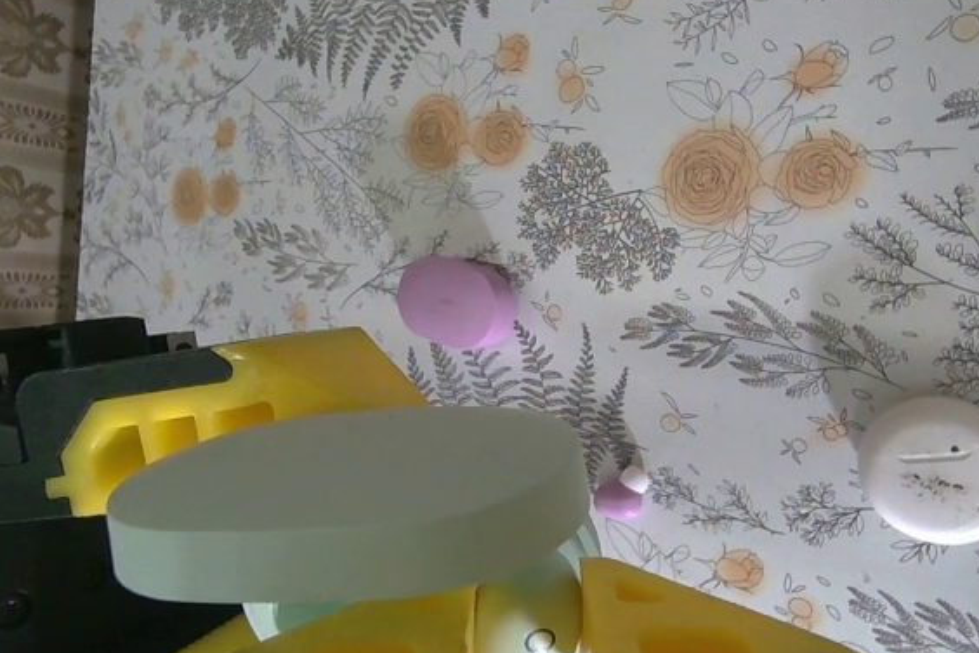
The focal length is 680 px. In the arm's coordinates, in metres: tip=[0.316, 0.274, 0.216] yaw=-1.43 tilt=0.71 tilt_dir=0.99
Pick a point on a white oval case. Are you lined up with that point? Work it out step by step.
White oval case: pixel (941, 466)
Spot straight below the gripper: (527, 594)
Error right in the picture ≈ 0.046 m
Error up in the picture ≈ -0.009 m, ignoring height (the point only appears above the landing spot because of the viewpoint)
Picture right, in the arm's axes = (cos(yaw), sin(yaw)) = (cos(-1.43), sin(-1.43)) = (0.140, -0.990)
Picture up, in the arm's axes = (-sin(yaw), cos(yaw)) = (0.990, 0.140)
Move = error right * picture right + error up * picture up = 0.046 * (0.140, -0.990) + (-0.009) * (0.990, 0.140) = (-0.002, -0.047) m
Goal = tip + move = (0.316, 0.274) + (-0.002, -0.047) = (0.314, 0.227) m
Length of the move = sqrt((-0.002)^2 + (-0.047)^2) = 0.047 m
Lined up (within 0.02 m)? 0.047 >= 0.02, so no
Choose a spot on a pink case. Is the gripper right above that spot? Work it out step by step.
Pink case: pixel (455, 303)
Spot straight below the gripper: (527, 594)
Error right in the picture ≈ -0.144 m
Error up in the picture ≈ 0.054 m
Picture right, in the arm's axes = (cos(yaw), sin(yaw)) = (cos(-1.43), sin(-1.43)) = (0.140, -0.990)
Picture up, in the arm's axes = (-sin(yaw), cos(yaw)) = (0.990, 0.140)
Move = error right * picture right + error up * picture up = -0.144 * (0.140, -0.990) + 0.054 * (0.990, 0.140) = (0.033, 0.150) m
Goal = tip + move = (0.316, 0.274) + (0.033, 0.150) = (0.349, 0.424) m
Length of the move = sqrt(0.033^2 + 0.150^2) = 0.154 m
Lined up (within 0.02 m)? 0.154 >= 0.02, so no
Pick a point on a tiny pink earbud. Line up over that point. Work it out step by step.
Tiny pink earbud: pixel (620, 499)
Spot straight below the gripper: (527, 594)
Error right in the picture ≈ -0.073 m, ignoring height (the point only appears right of the landing spot because of the viewpoint)
Error up in the picture ≈ -0.033 m, ignoring height (the point only appears above the landing spot because of the viewpoint)
Picture right, in the arm's axes = (cos(yaw), sin(yaw)) = (cos(-1.43), sin(-1.43)) = (0.140, -0.990)
Picture up, in the arm's axes = (-sin(yaw), cos(yaw)) = (0.990, 0.140)
Move = error right * picture right + error up * picture up = -0.073 * (0.140, -0.990) + (-0.033) * (0.990, 0.140) = (-0.043, 0.068) m
Goal = tip + move = (0.316, 0.274) + (-0.043, 0.068) = (0.273, 0.342) m
Length of the move = sqrt((-0.043)^2 + 0.068^2) = 0.080 m
Already lined up (within 0.02 m)? 0.080 >= 0.02, so no
